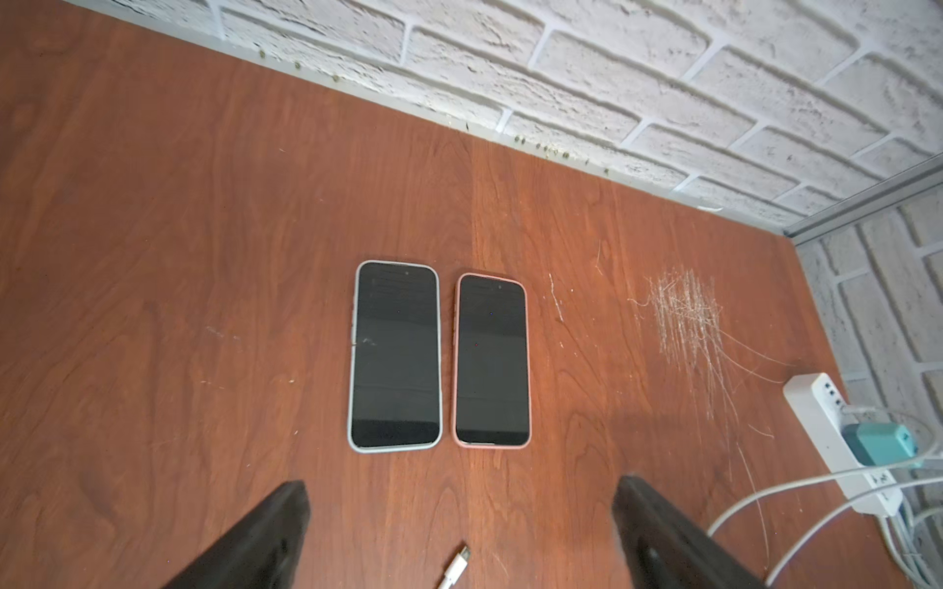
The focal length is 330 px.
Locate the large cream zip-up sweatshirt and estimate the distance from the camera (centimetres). not visible
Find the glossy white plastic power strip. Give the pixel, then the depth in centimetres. (811,407), 41.7 cm
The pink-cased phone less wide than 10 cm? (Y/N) Y
